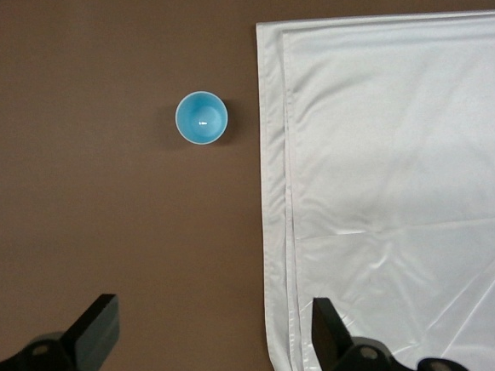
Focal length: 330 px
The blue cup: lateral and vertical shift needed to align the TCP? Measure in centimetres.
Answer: 5.1 left; 15.5 up
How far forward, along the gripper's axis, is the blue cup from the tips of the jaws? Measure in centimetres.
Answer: 41.1
